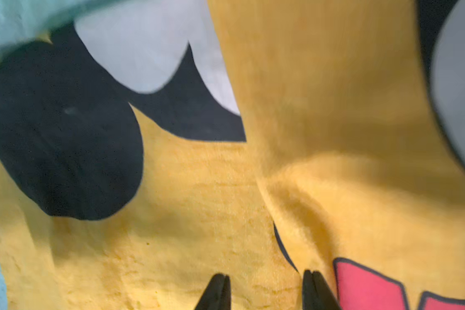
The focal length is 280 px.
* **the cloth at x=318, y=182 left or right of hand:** right
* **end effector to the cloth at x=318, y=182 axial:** 4.9 cm
